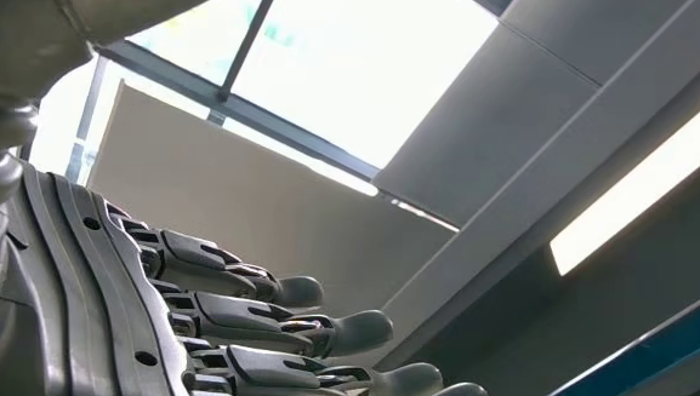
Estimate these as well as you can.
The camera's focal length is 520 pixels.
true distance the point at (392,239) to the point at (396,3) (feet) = 4.8
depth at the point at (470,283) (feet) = 12.1
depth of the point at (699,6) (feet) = 8.3
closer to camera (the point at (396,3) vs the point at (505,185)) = point at (396,3)
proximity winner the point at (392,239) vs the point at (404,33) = point at (404,33)
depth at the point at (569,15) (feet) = 8.7
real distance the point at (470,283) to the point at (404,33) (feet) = 6.0
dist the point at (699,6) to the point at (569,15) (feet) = 2.1
